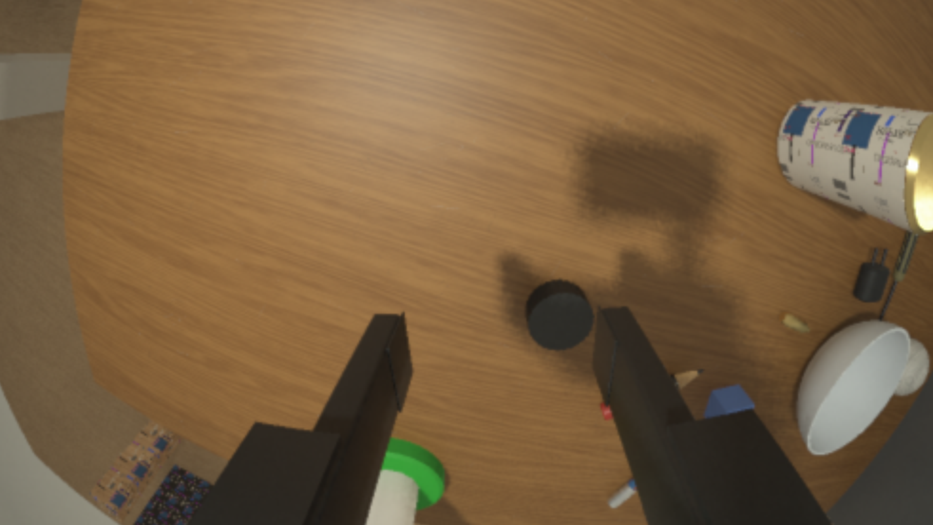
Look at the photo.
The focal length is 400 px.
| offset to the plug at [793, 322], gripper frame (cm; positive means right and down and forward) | [24.6, 8.6, 13.3] |
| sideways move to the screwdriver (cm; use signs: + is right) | 40.9 |
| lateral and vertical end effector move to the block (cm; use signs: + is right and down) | [19.5, 15.4] |
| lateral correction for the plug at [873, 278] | right |
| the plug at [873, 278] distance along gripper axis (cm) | 12.4 |
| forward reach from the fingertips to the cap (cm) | 12.0 |
